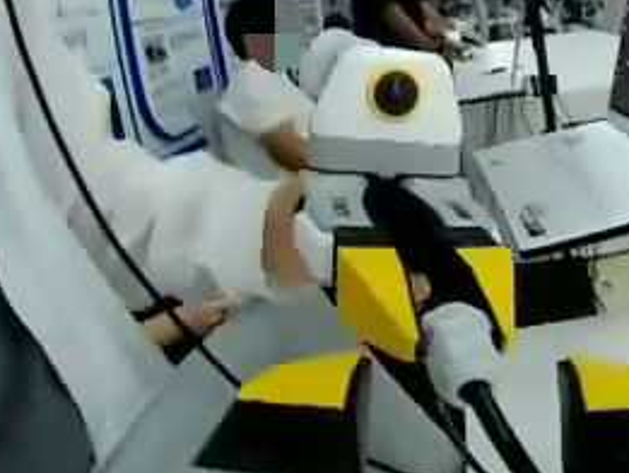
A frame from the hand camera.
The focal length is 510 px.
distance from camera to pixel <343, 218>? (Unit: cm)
20.7
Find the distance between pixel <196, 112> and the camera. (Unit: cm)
222.5
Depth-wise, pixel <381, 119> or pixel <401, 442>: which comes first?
pixel <381, 119>
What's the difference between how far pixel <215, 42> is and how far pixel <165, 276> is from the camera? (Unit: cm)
209.4
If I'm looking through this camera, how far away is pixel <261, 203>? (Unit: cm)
33.9
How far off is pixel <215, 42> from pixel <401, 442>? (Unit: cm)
241.1
